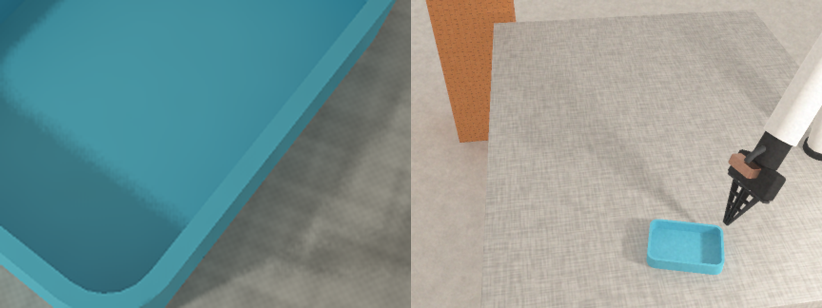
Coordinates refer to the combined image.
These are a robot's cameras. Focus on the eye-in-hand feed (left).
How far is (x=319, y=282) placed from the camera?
0.617ft

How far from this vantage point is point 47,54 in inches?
8.39

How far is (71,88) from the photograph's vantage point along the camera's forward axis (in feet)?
0.68

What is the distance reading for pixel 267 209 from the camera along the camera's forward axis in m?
0.20

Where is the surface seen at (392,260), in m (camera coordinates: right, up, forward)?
(0.057, -0.033, 0.194)

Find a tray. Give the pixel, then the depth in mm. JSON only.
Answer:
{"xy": [129, 73], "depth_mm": 212}

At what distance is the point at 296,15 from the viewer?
229mm

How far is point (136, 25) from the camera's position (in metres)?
0.22

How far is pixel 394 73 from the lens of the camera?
22.5 centimetres

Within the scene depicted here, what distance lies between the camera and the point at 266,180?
0.20 m

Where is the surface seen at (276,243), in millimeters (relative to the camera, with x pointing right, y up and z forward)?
(22, -28, 193)
